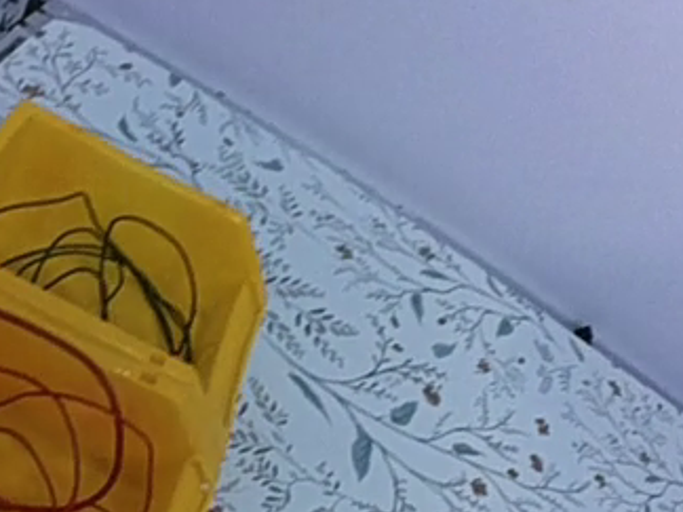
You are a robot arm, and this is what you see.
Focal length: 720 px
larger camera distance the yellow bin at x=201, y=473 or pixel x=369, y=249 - Pixel x=369, y=249
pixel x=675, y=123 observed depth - 56 centimetres
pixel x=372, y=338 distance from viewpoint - 51 centimetres
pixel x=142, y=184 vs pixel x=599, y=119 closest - Pixel x=142, y=184
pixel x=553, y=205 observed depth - 63 centimetres
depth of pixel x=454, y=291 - 60 centimetres
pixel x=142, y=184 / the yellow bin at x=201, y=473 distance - 15 centimetres
